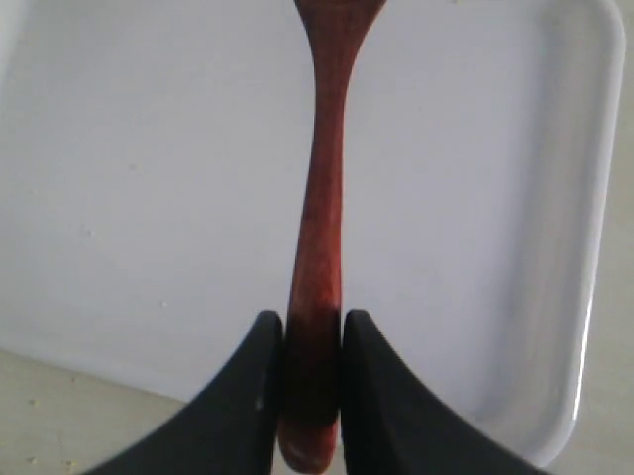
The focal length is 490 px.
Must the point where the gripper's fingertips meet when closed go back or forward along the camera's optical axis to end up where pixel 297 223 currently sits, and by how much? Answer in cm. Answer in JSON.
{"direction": "forward", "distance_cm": 6.9}

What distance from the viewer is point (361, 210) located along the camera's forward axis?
0.622ft

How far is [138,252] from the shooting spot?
189 mm

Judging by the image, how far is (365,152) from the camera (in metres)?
0.194

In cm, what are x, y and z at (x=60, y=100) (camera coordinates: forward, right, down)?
(20.2, -10.4, -4.8)

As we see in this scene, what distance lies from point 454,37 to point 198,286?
0.468ft

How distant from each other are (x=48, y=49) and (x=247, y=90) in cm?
8.6

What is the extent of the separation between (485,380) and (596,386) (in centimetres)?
4.0

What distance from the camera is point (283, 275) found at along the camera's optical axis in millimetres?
185

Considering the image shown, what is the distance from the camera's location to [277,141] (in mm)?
195

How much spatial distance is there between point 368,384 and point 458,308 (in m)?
0.107

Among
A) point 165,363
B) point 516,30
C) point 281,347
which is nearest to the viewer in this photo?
point 281,347

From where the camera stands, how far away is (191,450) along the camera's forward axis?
64 mm

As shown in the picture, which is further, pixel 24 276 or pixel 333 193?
pixel 24 276

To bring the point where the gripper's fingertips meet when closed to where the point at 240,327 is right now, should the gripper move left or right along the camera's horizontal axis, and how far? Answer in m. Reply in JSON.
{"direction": "left", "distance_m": 0.027}

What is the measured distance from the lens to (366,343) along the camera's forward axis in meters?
0.098

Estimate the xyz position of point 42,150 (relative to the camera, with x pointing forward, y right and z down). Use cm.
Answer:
(19.9, -11.0, -2.7)

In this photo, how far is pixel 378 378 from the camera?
0.281 feet

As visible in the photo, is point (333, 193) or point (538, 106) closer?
point (333, 193)

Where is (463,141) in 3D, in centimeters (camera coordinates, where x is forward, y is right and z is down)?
(19.3, 5.8, -3.0)

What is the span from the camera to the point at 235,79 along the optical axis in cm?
20.0

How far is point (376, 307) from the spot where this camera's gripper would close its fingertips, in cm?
6.7

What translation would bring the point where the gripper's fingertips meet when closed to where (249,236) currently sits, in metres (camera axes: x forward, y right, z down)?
(0.069, -0.025, -0.024)

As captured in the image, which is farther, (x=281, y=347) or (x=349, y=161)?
(x=349, y=161)

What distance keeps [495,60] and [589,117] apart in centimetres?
4.2

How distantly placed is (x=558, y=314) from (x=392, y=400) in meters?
0.121

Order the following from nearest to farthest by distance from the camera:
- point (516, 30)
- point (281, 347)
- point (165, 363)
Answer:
1. point (281, 347)
2. point (165, 363)
3. point (516, 30)
